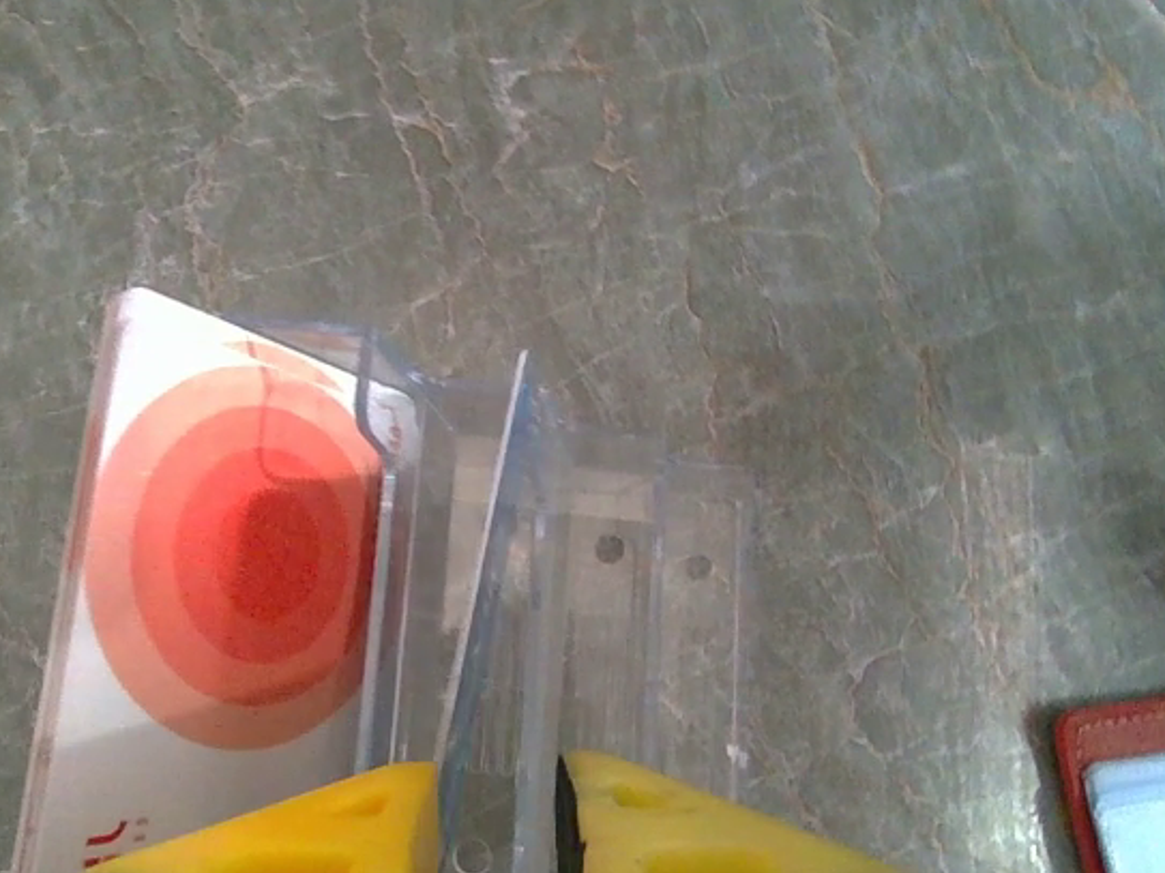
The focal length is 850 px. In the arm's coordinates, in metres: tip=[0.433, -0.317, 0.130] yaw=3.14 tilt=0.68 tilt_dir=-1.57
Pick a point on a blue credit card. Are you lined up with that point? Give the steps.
Blue credit card: pixel (1129, 792)
Going straight down, the gripper lands at: (497, 740)
Gap right in the picture ≈ 0.143 m
Gap up in the picture ≈ -0.013 m
Picture right, in the arm's axes = (cos(yaw), sin(yaw)) = (cos(3.14), sin(3.14)) = (-1.000, 0.002)
Picture up, in the arm's axes = (-sin(yaw), cos(yaw)) = (-0.002, -1.000)
Move = gap right × picture right + gap up × picture up = 0.143 × (-1.000, 0.002) + (-0.013) × (-0.002, -1.000) = (-0.143, 0.013) m
Target = tip + move = (0.433, -0.317) + (-0.143, 0.013) = (0.290, -0.304) m
Distance to move = √((-0.143)² + 0.013²) = 0.144 m
Lined up (within 0.02 m)? 0.144 ≥ 0.02, so no
